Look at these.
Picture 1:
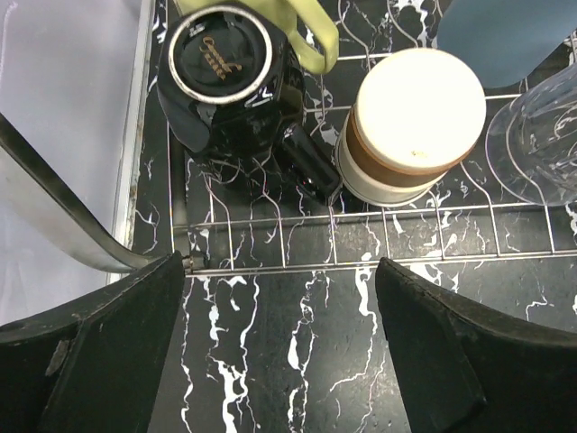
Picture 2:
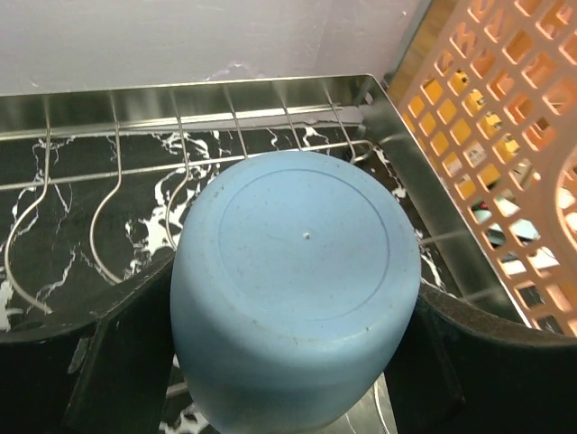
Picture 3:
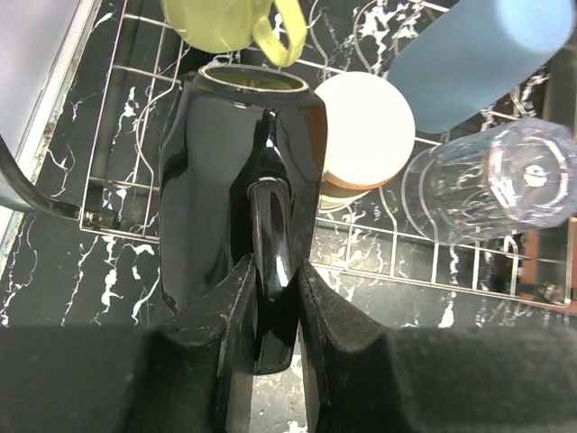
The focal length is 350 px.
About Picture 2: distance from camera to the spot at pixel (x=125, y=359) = 9.3 centimetres.
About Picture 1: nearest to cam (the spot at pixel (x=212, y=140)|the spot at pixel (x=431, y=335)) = The spot at pixel (x=431, y=335).
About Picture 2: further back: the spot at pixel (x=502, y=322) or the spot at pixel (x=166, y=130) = The spot at pixel (x=166, y=130).
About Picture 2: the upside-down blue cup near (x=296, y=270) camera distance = 8.2 centimetres.
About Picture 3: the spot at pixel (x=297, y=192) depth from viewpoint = 14.3 centimetres.
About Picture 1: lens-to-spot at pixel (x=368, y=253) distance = 30.1 centimetres.
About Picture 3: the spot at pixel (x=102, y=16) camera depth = 30.3 centimetres.
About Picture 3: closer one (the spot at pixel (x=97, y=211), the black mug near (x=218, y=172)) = The black mug near (x=218, y=172).
